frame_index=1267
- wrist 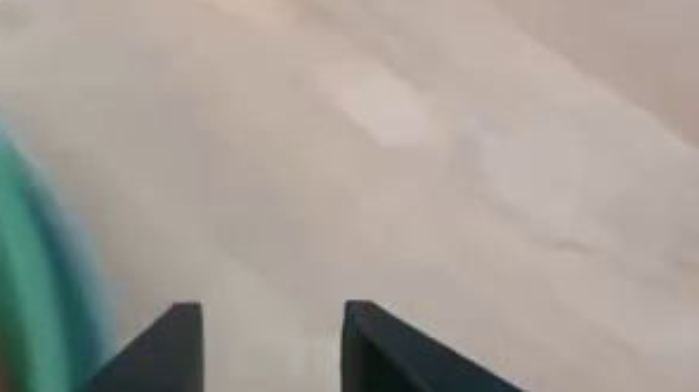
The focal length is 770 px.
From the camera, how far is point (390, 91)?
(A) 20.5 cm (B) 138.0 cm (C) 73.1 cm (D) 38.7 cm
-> (A) 20.5 cm
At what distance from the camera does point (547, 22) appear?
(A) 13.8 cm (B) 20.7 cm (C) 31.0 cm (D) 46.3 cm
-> (B) 20.7 cm
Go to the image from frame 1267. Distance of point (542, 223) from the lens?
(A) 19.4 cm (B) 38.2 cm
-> (A) 19.4 cm
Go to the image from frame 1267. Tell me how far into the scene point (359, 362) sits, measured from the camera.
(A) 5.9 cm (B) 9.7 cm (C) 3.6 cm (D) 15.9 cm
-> (B) 9.7 cm
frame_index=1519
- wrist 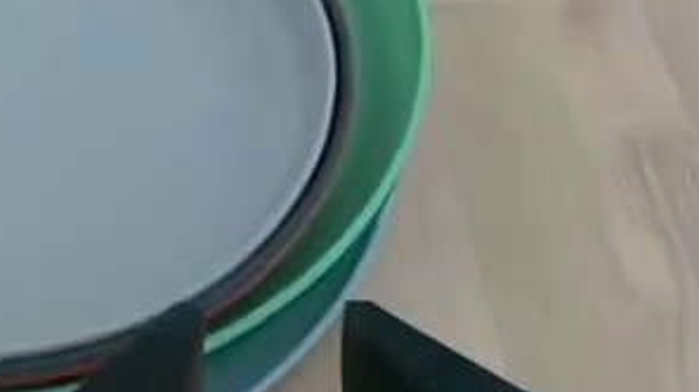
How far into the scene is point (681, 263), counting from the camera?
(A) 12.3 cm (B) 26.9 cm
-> (B) 26.9 cm
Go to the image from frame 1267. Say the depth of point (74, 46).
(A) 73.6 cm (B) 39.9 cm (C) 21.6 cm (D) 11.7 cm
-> (C) 21.6 cm
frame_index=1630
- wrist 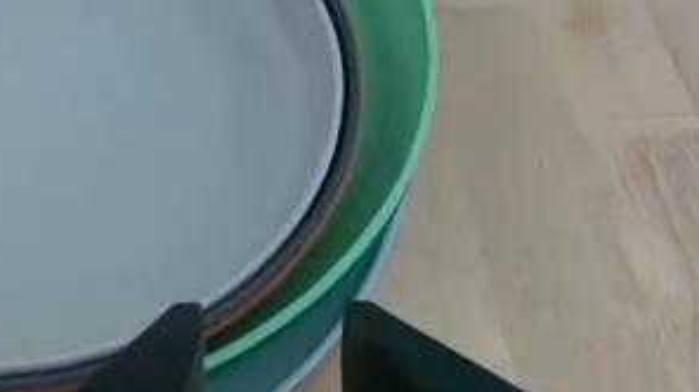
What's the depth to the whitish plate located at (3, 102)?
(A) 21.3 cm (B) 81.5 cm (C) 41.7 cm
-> (A) 21.3 cm
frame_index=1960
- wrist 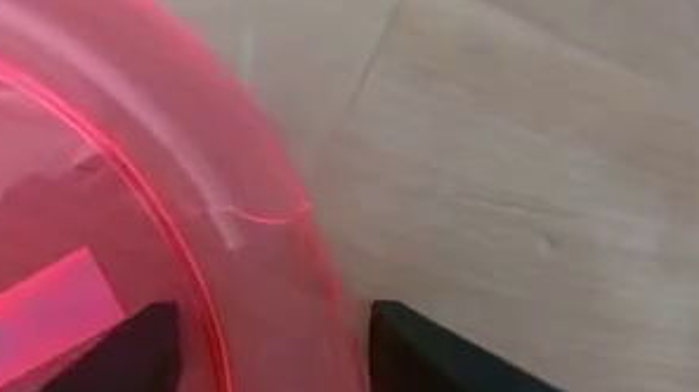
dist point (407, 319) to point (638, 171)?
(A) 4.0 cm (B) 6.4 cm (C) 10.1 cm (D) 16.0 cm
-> (A) 4.0 cm
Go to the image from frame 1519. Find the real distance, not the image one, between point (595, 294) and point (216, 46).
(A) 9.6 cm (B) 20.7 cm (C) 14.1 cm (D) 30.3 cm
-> (C) 14.1 cm
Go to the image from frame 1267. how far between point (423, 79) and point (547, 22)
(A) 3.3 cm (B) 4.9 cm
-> (A) 3.3 cm
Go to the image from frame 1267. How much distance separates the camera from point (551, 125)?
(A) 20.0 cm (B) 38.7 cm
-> (A) 20.0 cm
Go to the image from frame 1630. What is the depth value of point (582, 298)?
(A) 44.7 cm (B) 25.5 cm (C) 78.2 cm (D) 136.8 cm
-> (B) 25.5 cm
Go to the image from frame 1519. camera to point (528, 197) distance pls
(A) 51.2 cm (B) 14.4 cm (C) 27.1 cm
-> (C) 27.1 cm
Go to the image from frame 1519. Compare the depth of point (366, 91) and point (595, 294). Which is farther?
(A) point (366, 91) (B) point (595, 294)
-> (B) point (595, 294)
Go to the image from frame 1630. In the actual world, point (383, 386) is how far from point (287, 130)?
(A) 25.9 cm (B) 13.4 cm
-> (B) 13.4 cm
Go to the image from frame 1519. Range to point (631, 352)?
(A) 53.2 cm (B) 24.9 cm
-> (B) 24.9 cm
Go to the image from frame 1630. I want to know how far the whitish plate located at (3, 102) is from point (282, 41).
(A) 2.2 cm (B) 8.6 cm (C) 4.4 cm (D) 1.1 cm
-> (B) 8.6 cm
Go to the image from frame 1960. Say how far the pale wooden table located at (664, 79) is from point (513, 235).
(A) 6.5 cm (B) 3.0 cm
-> (B) 3.0 cm
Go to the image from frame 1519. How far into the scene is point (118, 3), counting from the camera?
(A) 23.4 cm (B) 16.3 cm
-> (A) 23.4 cm
